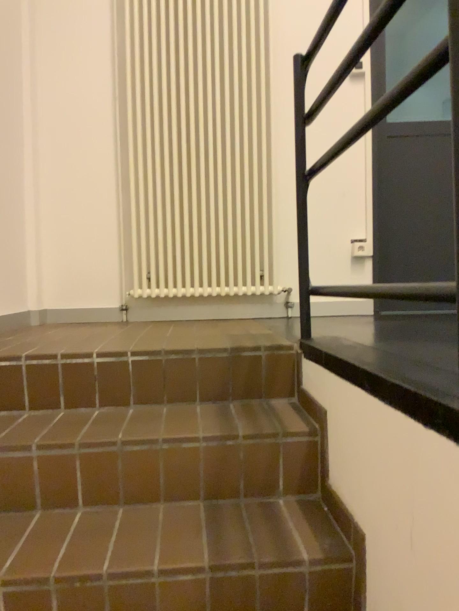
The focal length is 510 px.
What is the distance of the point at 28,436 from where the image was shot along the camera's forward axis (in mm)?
1330

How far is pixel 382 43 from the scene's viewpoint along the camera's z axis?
9.04 feet

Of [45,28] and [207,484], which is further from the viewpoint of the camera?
[45,28]

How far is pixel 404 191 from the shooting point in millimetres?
2779

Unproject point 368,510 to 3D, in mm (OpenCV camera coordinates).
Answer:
(280, 425, 1016)

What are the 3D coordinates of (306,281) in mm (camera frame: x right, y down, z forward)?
(246, -55, 1610)

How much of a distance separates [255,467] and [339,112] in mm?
2139

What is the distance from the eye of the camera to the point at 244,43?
8.61 feet

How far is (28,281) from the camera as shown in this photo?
246 cm

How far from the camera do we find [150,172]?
8.78 feet

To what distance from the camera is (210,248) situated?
8.87ft

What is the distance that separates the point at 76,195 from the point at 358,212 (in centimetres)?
152

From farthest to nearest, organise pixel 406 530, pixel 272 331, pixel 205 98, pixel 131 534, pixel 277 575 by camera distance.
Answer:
pixel 205 98, pixel 272 331, pixel 131 534, pixel 277 575, pixel 406 530

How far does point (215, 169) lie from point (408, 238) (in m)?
1.12

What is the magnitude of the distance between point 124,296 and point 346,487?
1.88 meters

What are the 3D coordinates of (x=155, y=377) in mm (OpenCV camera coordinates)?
(-229, 246, 1591)

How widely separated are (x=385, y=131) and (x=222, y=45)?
988 mm

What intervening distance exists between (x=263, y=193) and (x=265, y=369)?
52.5 inches

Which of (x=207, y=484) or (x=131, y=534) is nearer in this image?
(x=131, y=534)

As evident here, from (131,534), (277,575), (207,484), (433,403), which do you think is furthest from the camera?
(207,484)

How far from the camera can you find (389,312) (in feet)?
6.58

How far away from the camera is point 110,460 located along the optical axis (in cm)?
132

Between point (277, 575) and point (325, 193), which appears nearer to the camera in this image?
point (277, 575)
